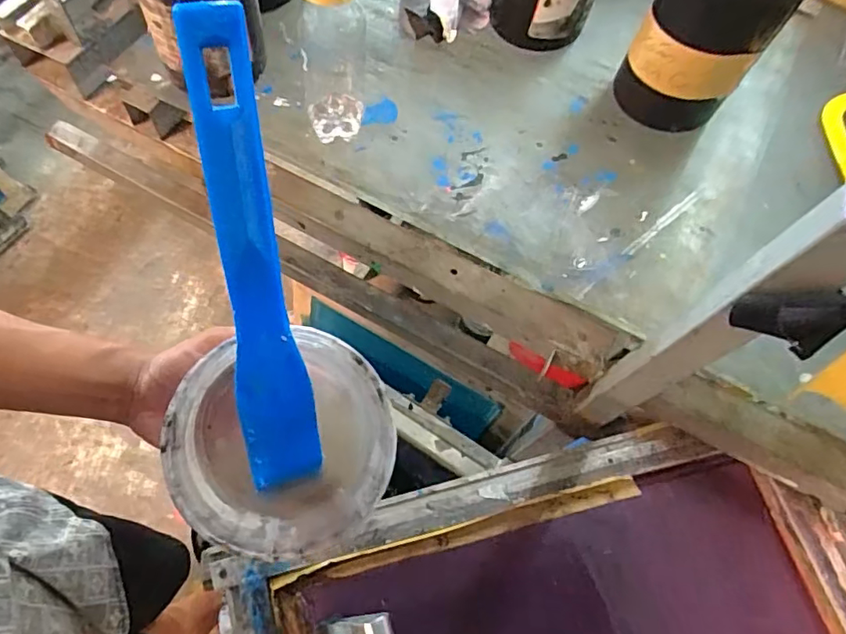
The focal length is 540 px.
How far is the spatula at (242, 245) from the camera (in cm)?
29.6
